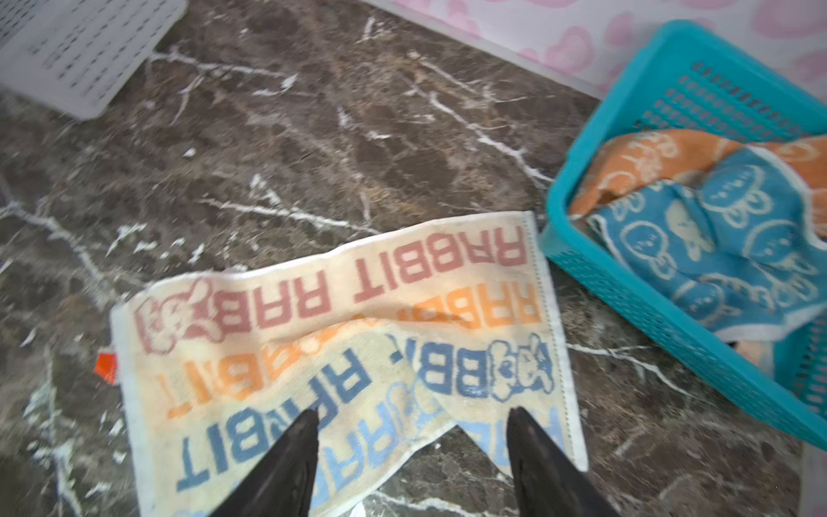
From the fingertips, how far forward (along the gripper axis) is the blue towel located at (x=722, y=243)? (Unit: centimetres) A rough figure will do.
21
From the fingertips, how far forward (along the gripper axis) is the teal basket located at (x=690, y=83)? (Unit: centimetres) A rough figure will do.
28
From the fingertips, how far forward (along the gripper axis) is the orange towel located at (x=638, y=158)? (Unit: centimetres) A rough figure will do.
26
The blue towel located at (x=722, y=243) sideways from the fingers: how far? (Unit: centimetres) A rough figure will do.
33 to the right
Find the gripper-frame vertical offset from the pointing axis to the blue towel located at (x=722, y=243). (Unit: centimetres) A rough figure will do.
4 down
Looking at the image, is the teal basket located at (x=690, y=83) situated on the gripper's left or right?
right
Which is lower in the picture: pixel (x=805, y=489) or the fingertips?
pixel (x=805, y=489)
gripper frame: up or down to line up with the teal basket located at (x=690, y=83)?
up
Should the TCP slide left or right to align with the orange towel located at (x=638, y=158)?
right
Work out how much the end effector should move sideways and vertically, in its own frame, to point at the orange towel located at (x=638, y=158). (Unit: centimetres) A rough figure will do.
25 to the right, 4 up
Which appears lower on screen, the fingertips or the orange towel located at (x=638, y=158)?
the fingertips
